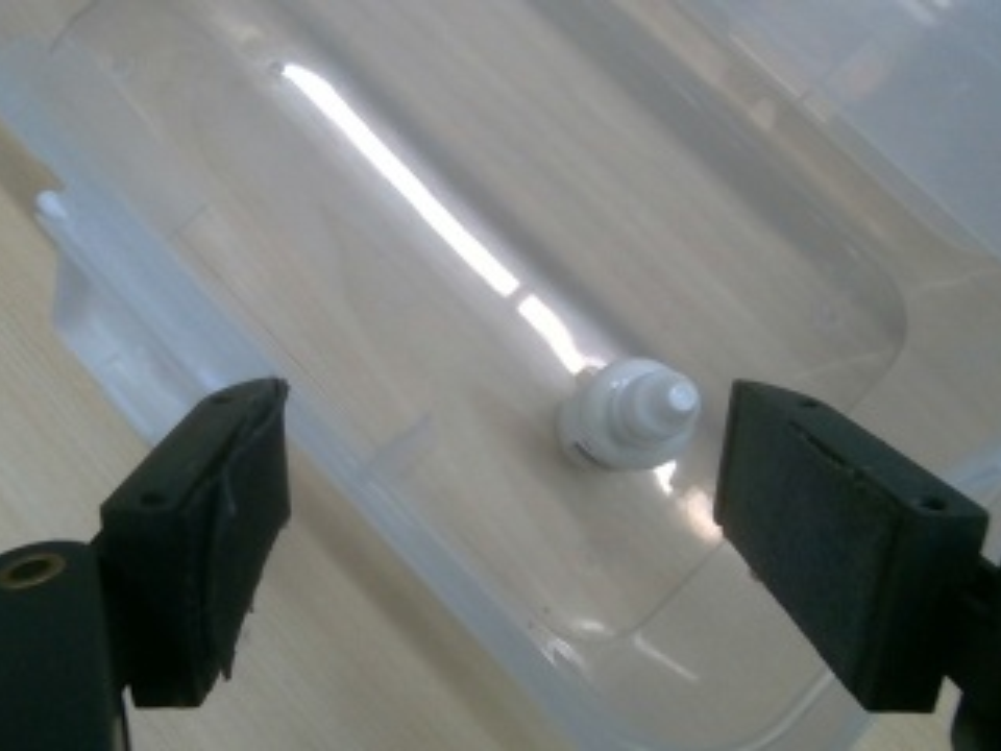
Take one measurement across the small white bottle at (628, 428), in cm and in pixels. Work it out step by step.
Actual size ≈ 2.9 cm
Opposite edges: (628, 361), (628, 467)
Apparent size = 467 - 361 = 106 px
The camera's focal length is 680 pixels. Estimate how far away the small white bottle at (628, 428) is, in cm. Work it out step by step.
Depth = focal length × actual size / apparent size = 680 × 2.9 / 106 = 18.6 cm
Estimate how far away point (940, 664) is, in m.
0.069
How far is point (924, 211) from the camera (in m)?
0.248
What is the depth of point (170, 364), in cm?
14.1
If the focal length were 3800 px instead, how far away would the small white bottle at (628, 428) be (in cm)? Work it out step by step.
Depth = focal length × actual size / apparent size = 3800 × 2.9 / 106 = 104.0 cm
